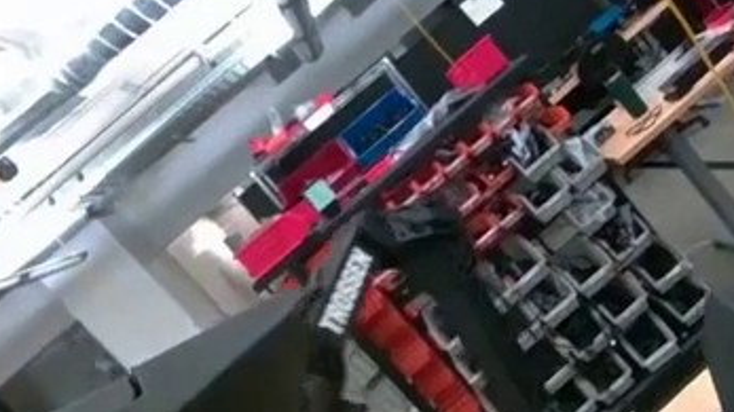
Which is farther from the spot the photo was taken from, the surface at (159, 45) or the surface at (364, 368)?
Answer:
the surface at (159, 45)
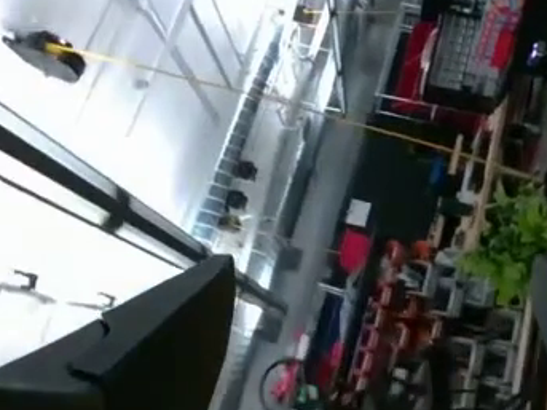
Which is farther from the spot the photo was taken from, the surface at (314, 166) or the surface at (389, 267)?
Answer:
the surface at (314, 166)
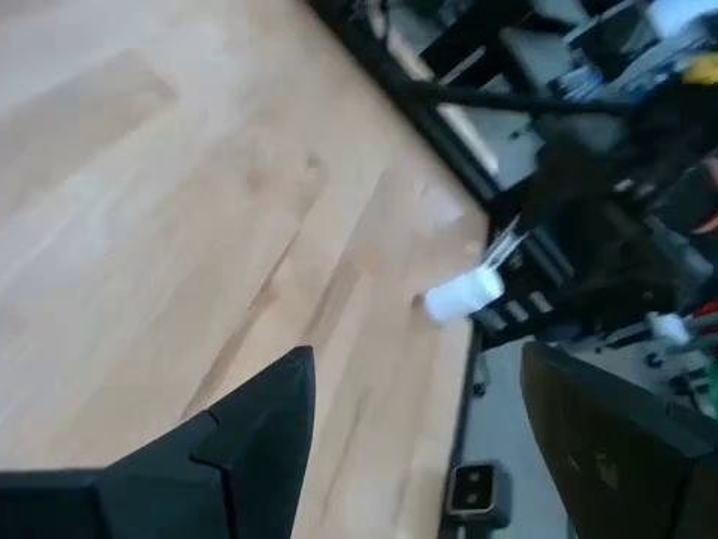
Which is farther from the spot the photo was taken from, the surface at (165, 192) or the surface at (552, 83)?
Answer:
the surface at (552, 83)
